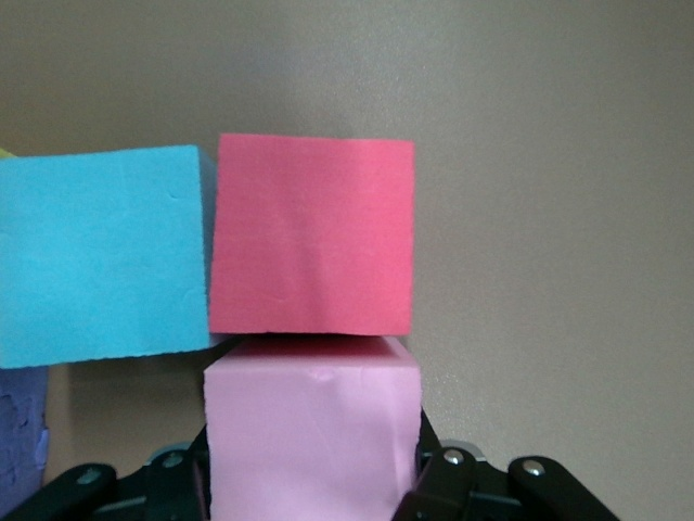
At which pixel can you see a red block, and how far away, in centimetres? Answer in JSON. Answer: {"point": [312, 233], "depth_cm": 12.2}
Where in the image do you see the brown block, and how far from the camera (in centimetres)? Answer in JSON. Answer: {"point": null, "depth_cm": null}
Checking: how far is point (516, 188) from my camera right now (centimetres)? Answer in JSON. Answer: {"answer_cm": 19.3}
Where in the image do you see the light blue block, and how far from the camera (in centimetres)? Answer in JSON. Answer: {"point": [104, 255], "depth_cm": 11.8}
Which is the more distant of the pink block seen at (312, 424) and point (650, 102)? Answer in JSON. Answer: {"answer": "point (650, 102)"}
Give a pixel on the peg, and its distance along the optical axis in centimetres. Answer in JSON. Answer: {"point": null, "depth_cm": null}
